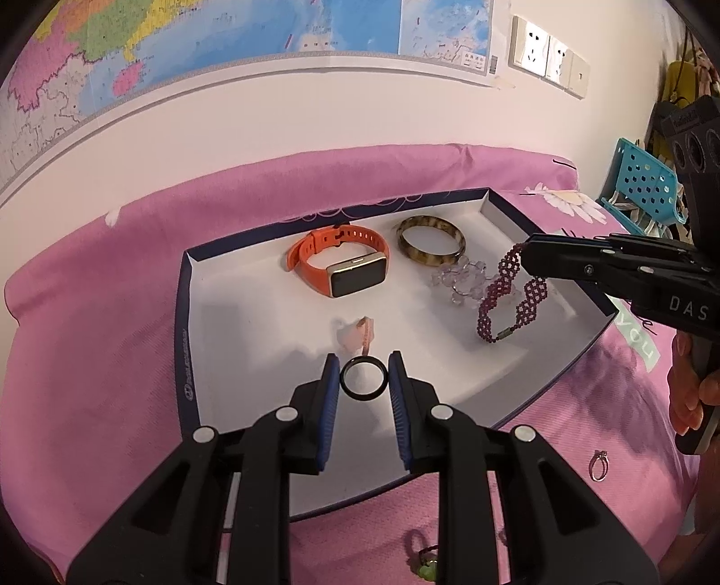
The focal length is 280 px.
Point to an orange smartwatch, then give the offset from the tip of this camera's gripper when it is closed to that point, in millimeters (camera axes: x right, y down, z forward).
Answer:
(342,270), offset (-12, -47, 45)

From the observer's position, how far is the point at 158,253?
0.23m

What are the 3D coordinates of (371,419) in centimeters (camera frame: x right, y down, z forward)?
(0.5, 6.9, 13.6)

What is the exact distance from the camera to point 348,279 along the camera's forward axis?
0.18 m

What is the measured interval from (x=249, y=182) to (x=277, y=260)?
103 mm

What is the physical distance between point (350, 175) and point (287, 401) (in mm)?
238

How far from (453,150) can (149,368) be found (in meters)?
0.40

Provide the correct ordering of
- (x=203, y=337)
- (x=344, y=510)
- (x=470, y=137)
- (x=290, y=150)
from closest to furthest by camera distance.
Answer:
1. (x=344, y=510)
2. (x=203, y=337)
3. (x=290, y=150)
4. (x=470, y=137)

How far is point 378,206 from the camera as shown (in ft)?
0.74

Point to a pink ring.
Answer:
(356,335)

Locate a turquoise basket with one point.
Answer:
[639, 185]

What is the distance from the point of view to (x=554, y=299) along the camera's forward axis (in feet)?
0.66

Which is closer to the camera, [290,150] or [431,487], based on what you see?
[431,487]

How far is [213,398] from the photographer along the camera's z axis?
135 millimetres

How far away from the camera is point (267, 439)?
65 mm

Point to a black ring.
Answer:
(363, 383)

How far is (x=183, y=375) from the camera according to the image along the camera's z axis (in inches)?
4.65

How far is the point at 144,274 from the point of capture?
204mm

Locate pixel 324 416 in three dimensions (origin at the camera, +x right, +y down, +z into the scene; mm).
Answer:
(-12, 40, 81)

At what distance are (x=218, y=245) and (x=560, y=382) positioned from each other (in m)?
0.27

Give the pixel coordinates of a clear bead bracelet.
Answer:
[461, 284]

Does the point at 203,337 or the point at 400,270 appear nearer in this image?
the point at 203,337

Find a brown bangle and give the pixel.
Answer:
[430, 241]
